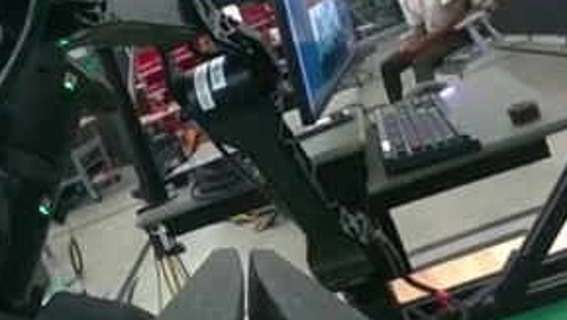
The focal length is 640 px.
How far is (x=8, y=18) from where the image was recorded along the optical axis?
0.889 feet

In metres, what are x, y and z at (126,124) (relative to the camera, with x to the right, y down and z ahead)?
(-0.303, -0.068, 1.193)

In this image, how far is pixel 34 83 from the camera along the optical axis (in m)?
0.27

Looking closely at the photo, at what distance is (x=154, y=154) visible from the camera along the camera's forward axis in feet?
4.01

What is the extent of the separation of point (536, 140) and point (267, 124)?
67.9cm

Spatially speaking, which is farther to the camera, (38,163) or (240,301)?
(38,163)

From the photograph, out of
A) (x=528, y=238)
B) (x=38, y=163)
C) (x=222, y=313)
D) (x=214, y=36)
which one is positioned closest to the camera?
(x=222, y=313)

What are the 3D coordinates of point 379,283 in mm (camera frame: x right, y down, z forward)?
(103, 137, 728)

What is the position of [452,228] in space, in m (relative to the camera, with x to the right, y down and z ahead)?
(0.727, 0.304, 2.945)

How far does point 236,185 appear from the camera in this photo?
3.886ft

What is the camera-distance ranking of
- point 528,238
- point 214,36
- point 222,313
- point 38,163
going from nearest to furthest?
point 222,313
point 38,163
point 214,36
point 528,238

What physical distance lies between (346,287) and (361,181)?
50.5 centimetres

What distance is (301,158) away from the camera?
608 millimetres

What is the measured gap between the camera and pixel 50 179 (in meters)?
0.27

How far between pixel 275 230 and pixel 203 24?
325.7 centimetres

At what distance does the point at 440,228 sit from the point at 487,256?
7.216 ft

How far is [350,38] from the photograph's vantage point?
1449 mm

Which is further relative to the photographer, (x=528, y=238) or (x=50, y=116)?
(x=528, y=238)

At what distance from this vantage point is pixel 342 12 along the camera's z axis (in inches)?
57.01

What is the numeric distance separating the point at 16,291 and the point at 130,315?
5.9cm

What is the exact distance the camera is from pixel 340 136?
1280mm

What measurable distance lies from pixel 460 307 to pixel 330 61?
23.16 inches

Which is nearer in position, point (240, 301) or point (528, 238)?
point (240, 301)
